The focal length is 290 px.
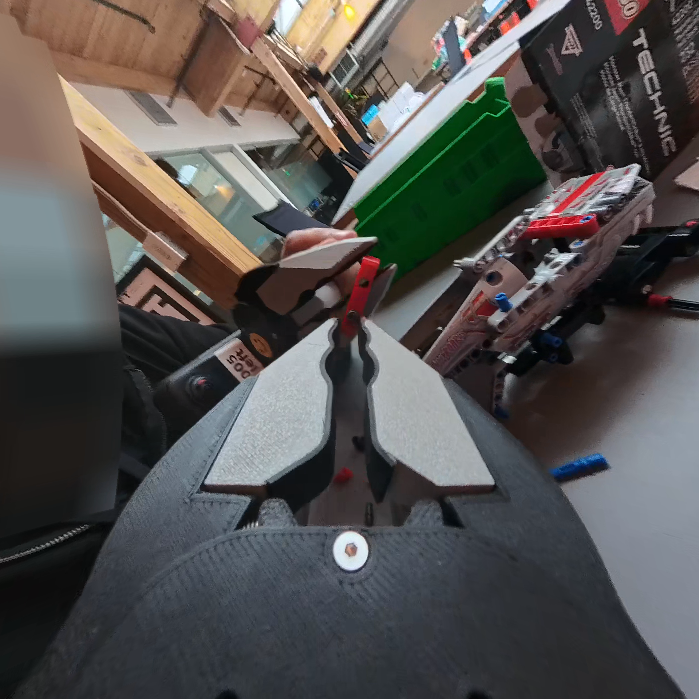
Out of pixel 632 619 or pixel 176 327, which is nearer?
pixel 632 619

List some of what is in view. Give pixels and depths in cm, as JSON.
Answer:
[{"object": "black set box", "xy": [624, 75], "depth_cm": 19.4}, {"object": "grey table", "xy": [643, 416], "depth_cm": 13.9}, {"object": "red beam", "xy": [361, 287], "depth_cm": 14.0}, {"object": "green bin", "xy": [454, 170], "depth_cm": 34.1}]

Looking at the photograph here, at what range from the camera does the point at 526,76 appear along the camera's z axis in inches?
7.37

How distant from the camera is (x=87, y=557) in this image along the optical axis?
0.760ft

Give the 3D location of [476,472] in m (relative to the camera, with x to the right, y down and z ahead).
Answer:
(0.029, 0.028, 0.067)

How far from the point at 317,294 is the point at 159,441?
25.5 centimetres

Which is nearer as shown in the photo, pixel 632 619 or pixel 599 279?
pixel 632 619

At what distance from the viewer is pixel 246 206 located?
4.438 m

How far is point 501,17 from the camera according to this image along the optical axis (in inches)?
127.49

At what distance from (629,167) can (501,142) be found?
214 mm

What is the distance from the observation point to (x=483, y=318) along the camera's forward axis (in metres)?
0.154

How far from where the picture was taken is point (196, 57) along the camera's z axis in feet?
13.193

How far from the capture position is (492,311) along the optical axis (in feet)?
0.504

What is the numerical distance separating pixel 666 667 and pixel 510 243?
171 millimetres

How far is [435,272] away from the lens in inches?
15.25

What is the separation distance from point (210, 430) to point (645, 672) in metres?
0.089

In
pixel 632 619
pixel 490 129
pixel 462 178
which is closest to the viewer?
pixel 632 619

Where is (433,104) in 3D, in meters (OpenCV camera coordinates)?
(0.364, -1.056, 1.265)
